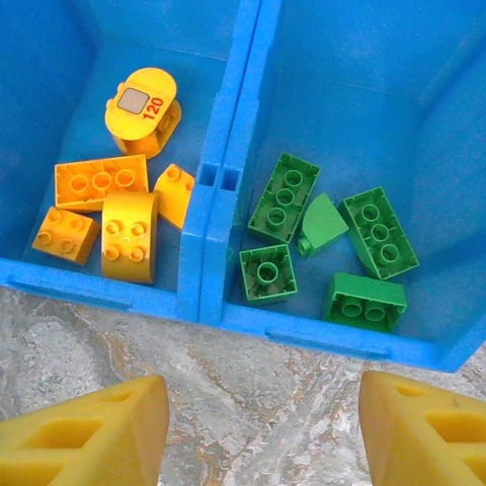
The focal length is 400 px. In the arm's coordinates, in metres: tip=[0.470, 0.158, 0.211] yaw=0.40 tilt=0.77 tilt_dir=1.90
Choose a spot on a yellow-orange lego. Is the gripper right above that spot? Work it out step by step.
Yellow-orange lego: pixel (67, 235)
Where the gripper would land: (246, 383)
Error right in the picture ≈ -0.122 m
Error up in the picture ≈ 0.098 m
Picture right, in the arm's axes = (cos(yaw), sin(yaw)) = (cos(0.40), sin(0.40)) = (0.921, 0.389)
Picture up, in the arm's axes = (-sin(yaw), cos(yaw)) = (-0.389, 0.921)
Move = error right · picture right + error up · picture up = -0.122 · (0.921, 0.389) + 0.098 · (-0.389, 0.921) = (-0.150, 0.043) m
Target = tip + move = (0.470, 0.158) + (-0.150, 0.043) = (0.320, 0.201) m
Distance to move = √((-0.150)² + 0.043²) = 0.156 m
Lined up (within 0.02 m)? 0.156 ≥ 0.02, so no
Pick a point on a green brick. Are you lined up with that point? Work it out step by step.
Green brick: pixel (377, 235)
Where the gripper would land: (246, 383)
Error right in the picture ≈ 0.096 m
Error up in the picture ≈ 0.101 m
Picture right, in the arm's axes = (cos(yaw), sin(yaw)) = (cos(0.40), sin(0.40)) = (0.921, 0.389)
Picture up, in the arm's axes = (-sin(yaw), cos(yaw)) = (-0.389, 0.921)
Move = error right · picture right + error up · picture up = 0.096 · (0.921, 0.389) + 0.101 · (-0.389, 0.921) = (0.049, 0.130) m
Target = tip + move = (0.470, 0.158) + (0.049, 0.130) = (0.519, 0.288) m
Distance to move = √(0.049² + 0.130²) = 0.139 m
Lined up (within 0.02 m)? 0.139 ≥ 0.02, so no
